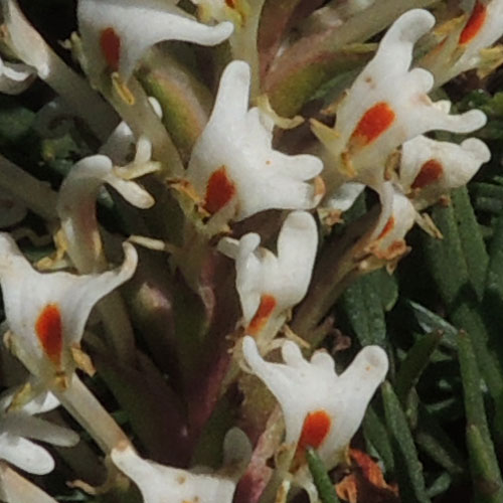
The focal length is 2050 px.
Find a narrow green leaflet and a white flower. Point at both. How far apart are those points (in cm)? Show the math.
Narrow green leaflet: at (415, 363), depth ≈ 11.8 cm
White flower: at (387, 108), depth ≈ 11.5 cm
Gap across the image ≈ 1.5 cm
Depth gap = 11.8 − 11.5 = 0.3 cm
Total distance = √(gap across the image² + depth gap²) = √(1.5² + 0.3²) = 1.5 cm
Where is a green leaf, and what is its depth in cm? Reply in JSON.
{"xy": [177, 99], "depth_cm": 11.5}
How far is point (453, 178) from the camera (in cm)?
12.2
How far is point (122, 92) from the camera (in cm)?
11.3
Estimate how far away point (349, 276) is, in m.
0.121
